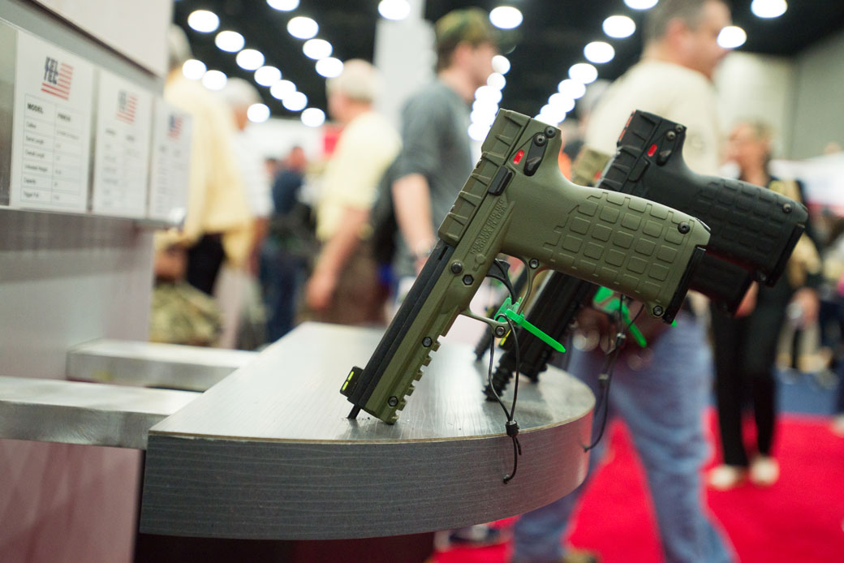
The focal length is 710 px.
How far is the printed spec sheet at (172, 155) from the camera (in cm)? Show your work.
Opposite edges: (173, 106), (166, 225)
True size ≈ 26.1 cm
Apparent size = √((173 − 166)² + (225 − 106)²) = 119 px
Distance = focal length × true size / apparent size = 710 × 26.1 / 119 = 155.7 cm
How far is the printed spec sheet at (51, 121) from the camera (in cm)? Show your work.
Opposite edges: (55, 46), (48, 210)
True size ≈ 24.6 cm
Apparent size = √((55 − 48)² + (210 − 46)²) = 164 px
Distance = focal length × true size / apparent size = 710 × 24.6 / 164 = 106.5 cm
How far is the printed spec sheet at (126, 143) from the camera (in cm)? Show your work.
Opposite edges: (126, 79), (118, 216)
True size ≈ 25.5 cm
Apparent size = √((126 − 118)² + (216 − 79)²) = 137 px
Distance = focal length × true size / apparent size = 710 × 25.5 / 137 = 132.2 cm
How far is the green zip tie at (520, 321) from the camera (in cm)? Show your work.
Opposite edges: (494, 315), (565, 351)
True size ≈ 9.7 cm
Apparent size = √((565 − 494)² + (351 − 315)²) = 80 px
Distance = focal length × true size / apparent size = 710 × 9.7 / 80 = 86.1 cm
